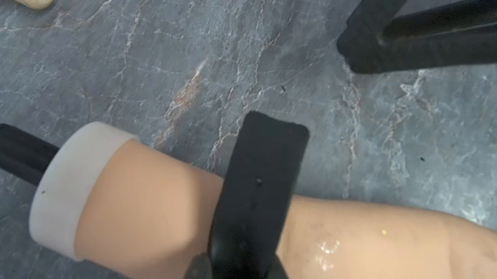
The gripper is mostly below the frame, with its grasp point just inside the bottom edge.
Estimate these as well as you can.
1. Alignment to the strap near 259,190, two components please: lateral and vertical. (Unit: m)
right by 0.009 metres, up by 0.028 metres
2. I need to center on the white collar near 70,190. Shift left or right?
left
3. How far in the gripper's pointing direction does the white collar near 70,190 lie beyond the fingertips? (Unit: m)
~0.018 metres
